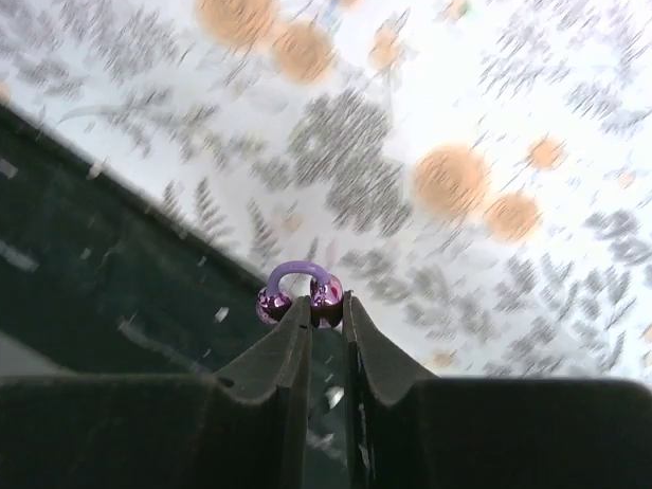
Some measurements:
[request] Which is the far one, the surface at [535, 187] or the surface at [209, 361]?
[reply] The surface at [209, 361]
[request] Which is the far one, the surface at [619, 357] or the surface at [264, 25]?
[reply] The surface at [619, 357]
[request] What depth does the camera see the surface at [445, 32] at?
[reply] 21.4 cm
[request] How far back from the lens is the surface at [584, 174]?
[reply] 23.0 cm
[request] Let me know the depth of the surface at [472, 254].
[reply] 24.3 cm
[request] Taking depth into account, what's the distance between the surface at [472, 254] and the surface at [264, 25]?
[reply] 17.0 cm
